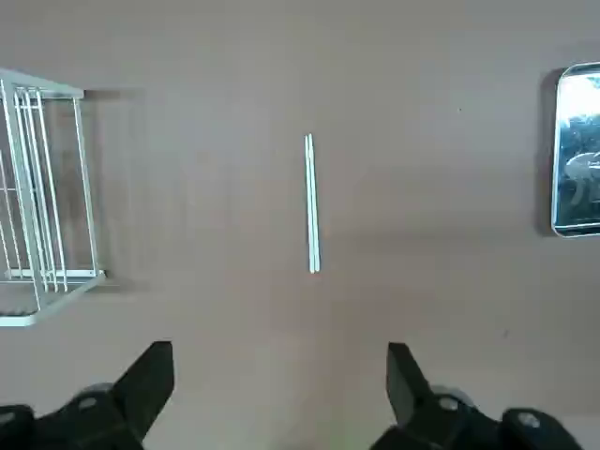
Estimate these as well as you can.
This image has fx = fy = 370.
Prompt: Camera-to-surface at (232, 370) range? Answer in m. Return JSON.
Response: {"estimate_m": 0.669}

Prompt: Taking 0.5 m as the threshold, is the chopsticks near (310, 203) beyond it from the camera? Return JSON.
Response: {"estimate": true}

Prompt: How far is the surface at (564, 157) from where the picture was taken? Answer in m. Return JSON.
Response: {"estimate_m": 0.574}

